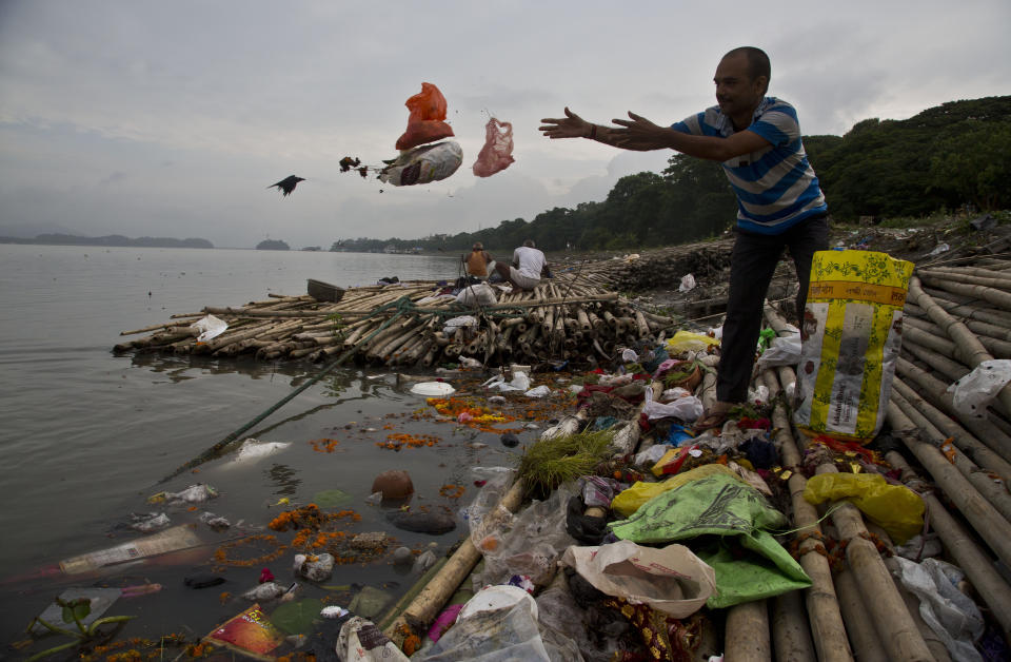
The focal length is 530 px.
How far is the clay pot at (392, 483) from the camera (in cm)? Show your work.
Edge pixels: (371, 487), (414, 487)
True size ≈ 30.5 cm
Size in pixels = 414 - 371 = 43 px
Distance from the camera = focal length × true size / size in pixels = 530 × 30.5 / 43 = 375.9 cm
